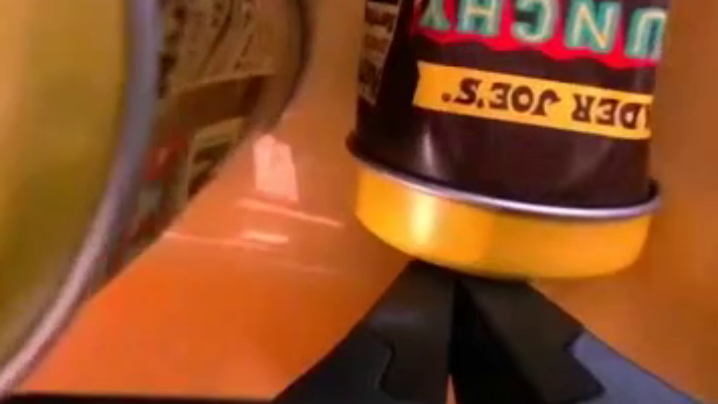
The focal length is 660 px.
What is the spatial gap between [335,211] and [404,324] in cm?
6.2

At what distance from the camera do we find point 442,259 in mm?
89

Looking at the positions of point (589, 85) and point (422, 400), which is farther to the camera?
point (589, 85)

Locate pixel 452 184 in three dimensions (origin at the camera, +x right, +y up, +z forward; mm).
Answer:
(13, 2, 87)

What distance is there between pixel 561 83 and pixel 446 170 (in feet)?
0.061

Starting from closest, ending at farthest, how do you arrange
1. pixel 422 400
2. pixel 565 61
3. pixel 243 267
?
pixel 422 400 → pixel 565 61 → pixel 243 267

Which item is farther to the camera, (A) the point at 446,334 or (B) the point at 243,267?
(B) the point at 243,267

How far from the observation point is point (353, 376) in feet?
0.213

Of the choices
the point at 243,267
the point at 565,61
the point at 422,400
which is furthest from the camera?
the point at 243,267

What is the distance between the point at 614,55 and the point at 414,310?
0.041 m

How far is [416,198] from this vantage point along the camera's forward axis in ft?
0.294

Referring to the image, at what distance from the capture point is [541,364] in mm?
66

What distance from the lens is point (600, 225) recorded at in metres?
0.087

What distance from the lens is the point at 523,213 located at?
8.5 centimetres

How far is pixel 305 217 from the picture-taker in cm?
13.7

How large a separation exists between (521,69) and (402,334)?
0.037 meters

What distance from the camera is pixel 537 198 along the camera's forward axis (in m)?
0.085

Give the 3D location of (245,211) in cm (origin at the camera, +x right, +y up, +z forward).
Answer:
(-2.3, -0.2, 13.7)

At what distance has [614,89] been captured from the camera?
0.274 feet

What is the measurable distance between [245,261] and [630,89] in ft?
0.284

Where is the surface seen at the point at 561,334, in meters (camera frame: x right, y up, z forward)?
(0.022, -0.014, 0.072)

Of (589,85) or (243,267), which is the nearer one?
(589,85)
